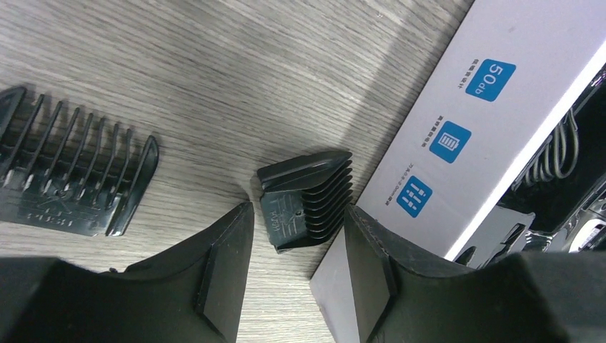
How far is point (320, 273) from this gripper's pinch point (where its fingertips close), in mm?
62

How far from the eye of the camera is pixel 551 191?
7.36 inches

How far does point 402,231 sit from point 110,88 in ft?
0.435

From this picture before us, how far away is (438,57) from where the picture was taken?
0.151 m

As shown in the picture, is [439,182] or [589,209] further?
[589,209]

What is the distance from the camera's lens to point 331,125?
146 millimetres

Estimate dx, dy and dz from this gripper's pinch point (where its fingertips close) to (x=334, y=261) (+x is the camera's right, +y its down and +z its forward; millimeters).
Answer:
(22, 35, 33)

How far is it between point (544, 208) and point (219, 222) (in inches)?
7.69

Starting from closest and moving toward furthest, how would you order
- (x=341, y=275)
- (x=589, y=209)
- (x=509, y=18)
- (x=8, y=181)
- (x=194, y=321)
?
1. (x=194, y=321)
2. (x=8, y=181)
3. (x=509, y=18)
4. (x=341, y=275)
5. (x=589, y=209)

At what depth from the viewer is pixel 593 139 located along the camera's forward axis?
0.582 feet

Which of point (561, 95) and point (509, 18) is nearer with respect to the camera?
point (561, 95)

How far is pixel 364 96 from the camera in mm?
145

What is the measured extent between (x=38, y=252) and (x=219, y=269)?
0.089 metres

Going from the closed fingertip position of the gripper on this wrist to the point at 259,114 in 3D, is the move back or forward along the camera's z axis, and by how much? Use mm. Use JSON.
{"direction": "back", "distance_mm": 20}

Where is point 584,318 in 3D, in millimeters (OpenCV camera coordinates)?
(27, 14, 30)

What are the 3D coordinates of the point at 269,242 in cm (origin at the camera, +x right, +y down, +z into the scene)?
(-1.8, 3.8, 16.9)

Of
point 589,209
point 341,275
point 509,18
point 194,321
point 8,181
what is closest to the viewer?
point 194,321

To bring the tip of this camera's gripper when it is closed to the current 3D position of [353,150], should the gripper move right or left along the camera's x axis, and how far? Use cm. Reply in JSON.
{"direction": "right", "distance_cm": 2.9}

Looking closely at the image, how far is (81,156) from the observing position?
0.345 ft

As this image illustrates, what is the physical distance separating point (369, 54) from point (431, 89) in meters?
0.039

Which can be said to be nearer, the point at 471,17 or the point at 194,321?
the point at 194,321

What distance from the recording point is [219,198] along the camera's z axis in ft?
0.466

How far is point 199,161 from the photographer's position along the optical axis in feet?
0.423

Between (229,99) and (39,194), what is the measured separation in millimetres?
71

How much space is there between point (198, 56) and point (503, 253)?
0.184 m

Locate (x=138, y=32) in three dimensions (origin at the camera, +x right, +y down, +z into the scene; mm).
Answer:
(-53, -45, 99)

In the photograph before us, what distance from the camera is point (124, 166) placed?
4.36 inches
